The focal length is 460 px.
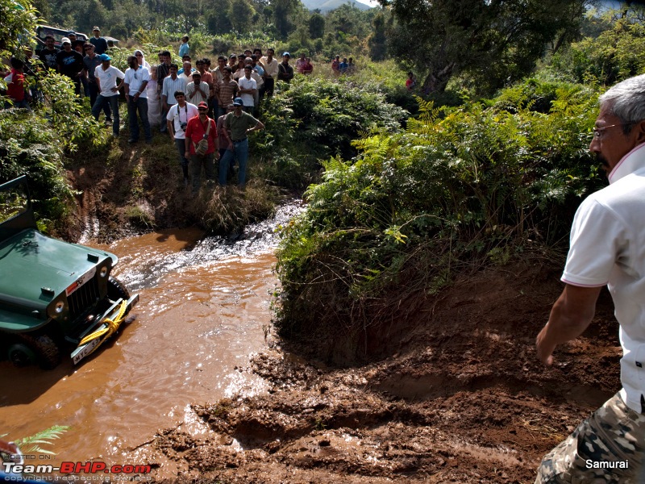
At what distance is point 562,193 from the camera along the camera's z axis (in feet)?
14.7

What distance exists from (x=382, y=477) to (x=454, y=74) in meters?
15.5

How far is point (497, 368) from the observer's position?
12.8 ft

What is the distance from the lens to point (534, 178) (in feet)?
16.8

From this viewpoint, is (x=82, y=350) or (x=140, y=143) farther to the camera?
(x=140, y=143)

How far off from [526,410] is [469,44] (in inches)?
600

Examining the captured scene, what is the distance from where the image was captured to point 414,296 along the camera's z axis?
199 inches

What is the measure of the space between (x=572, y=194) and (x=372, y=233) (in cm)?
218

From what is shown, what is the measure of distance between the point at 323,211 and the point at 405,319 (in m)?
1.97

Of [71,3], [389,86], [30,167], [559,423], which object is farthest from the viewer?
[71,3]

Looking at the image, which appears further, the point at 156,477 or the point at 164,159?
the point at 164,159

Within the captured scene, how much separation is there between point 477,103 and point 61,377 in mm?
6065

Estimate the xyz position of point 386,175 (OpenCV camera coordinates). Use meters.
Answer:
(0.80, -0.83, 5.71)

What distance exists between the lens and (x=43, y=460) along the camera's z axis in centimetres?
400

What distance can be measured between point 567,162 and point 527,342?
6.89 ft

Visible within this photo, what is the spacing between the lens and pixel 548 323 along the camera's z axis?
7.04 ft

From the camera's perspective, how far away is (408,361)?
447 cm

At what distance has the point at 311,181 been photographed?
11.8 m

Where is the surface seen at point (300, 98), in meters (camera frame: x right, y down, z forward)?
(-0.65, -4.20, 13.43)

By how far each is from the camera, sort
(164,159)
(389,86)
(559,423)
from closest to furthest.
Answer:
(559,423) < (164,159) < (389,86)

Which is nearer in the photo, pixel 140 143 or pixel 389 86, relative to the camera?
pixel 140 143

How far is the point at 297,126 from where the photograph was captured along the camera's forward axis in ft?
42.2

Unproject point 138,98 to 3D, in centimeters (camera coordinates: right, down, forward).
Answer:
(-432, -338, 1073)
